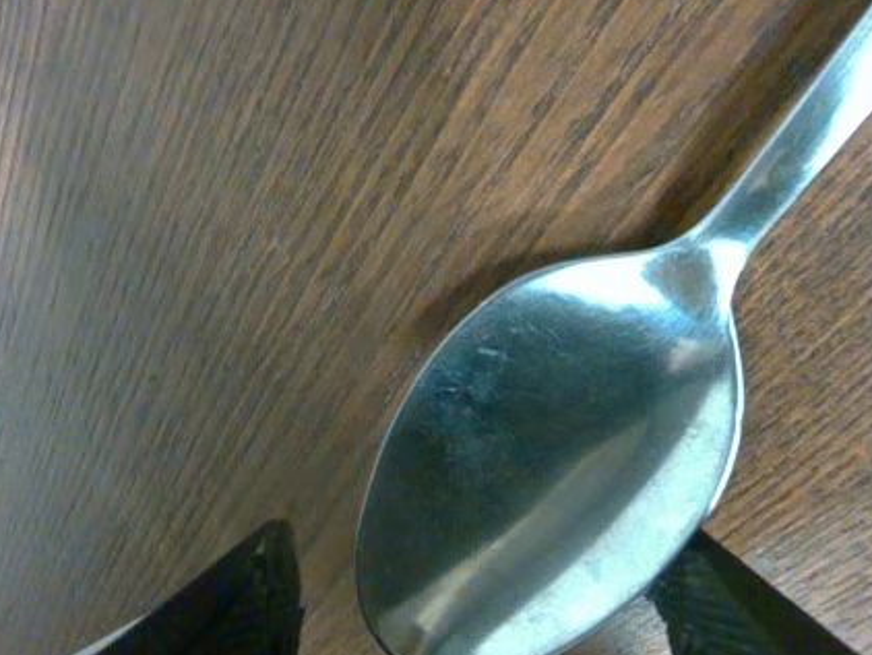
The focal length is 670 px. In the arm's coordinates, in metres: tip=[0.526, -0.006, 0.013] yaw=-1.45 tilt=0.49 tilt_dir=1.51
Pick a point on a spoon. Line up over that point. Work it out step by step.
Spoon: pixel (556, 465)
Where the gripper would land: (474, 555)
Offset right in the picture ≈ 0.011 m
Offset up in the picture ≈ 0.017 m
Picture right, in the arm's axes = (cos(yaw), sin(yaw)) = (cos(-1.45), sin(-1.45)) = (0.121, -0.993)
Picture up, in the arm's axes = (-sin(yaw), cos(yaw)) = (0.993, 0.121)
Move = offset right × picture right + offset up × picture up = 0.011 × (0.121, -0.993) + 0.017 × (0.993, 0.121) = (0.018, -0.009) m
Goal = tip + move = (0.526, -0.006) + (0.018, -0.009) = (0.544, -0.015) m
Distance to move = √(0.018² + (-0.009)²) = 0.02012 m
Lined up before the move (within 0.02 m)? 0.02012 ≥ 0.02, so no
